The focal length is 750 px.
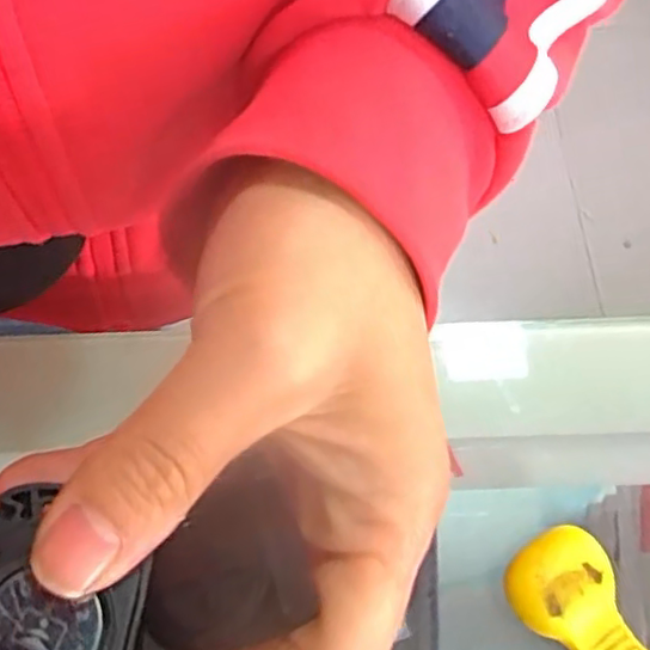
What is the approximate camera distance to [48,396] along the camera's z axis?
292 millimetres

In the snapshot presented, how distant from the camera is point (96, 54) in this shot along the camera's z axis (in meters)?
0.15

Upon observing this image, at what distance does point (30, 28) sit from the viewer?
0.14 meters

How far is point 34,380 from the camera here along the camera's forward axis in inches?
11.49

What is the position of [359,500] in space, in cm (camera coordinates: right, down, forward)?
(0.5, 3.1, 13.8)

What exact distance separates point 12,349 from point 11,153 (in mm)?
150

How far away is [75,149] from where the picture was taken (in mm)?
170

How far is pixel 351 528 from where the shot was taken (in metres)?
0.14

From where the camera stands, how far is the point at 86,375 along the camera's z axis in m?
0.30

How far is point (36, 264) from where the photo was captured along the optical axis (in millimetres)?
285

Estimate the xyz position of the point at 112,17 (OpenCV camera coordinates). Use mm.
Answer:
(-44, -63, 145)

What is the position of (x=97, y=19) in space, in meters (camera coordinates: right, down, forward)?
(-0.047, -0.062, 0.144)

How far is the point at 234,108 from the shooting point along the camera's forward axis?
0.19m
